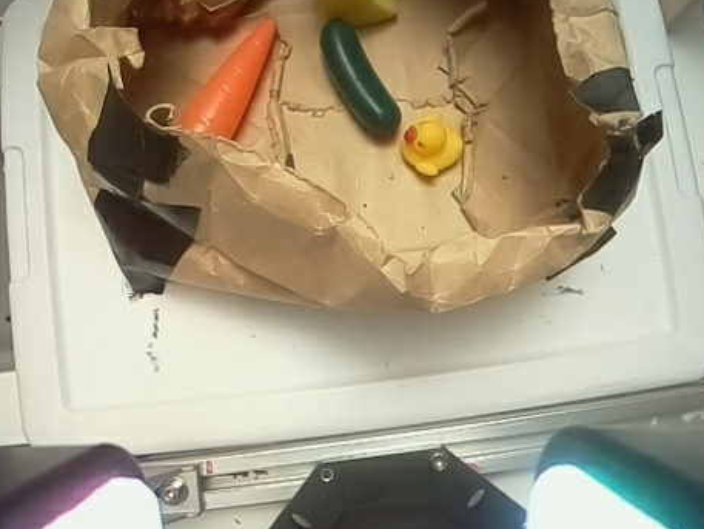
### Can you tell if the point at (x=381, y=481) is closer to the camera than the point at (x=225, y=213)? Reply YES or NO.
NO

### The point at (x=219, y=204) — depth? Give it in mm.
Somewhere near 185 millimetres.

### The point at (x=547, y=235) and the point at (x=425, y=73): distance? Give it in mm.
164 millimetres or so.

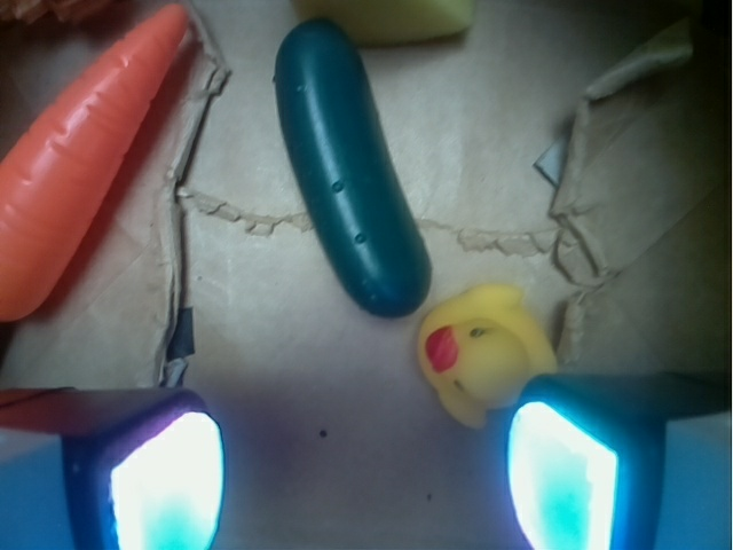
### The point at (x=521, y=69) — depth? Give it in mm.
Somewhere near 98 millimetres.

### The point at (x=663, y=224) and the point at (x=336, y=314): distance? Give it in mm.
92 millimetres or so.

